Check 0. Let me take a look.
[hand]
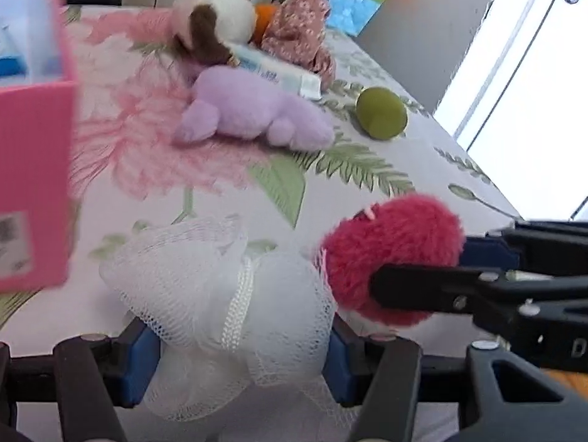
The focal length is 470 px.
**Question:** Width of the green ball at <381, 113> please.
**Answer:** 0.047 m.

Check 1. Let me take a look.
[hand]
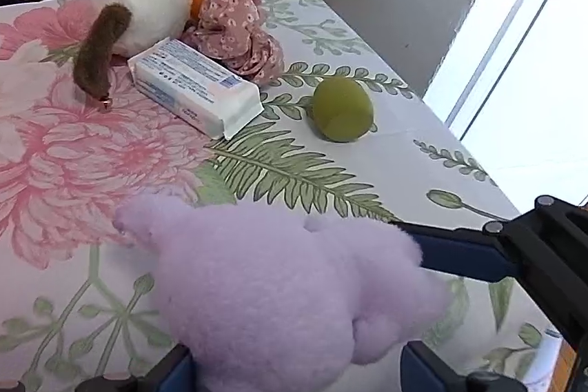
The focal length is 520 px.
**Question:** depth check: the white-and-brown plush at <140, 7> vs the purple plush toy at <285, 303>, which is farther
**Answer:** The white-and-brown plush.

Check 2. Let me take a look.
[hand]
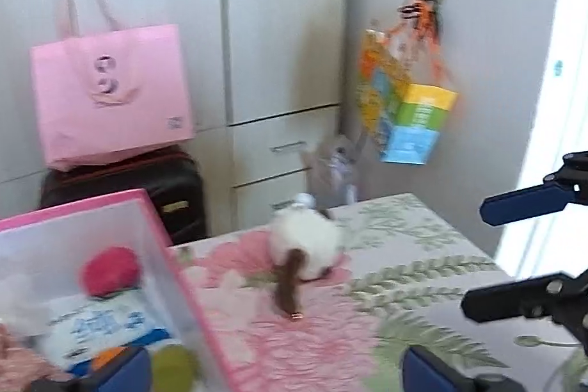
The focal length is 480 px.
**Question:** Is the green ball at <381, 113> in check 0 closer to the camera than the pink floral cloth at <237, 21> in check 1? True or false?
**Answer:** False.

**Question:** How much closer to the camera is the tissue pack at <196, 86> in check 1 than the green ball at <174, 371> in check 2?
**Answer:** 0.050 m.

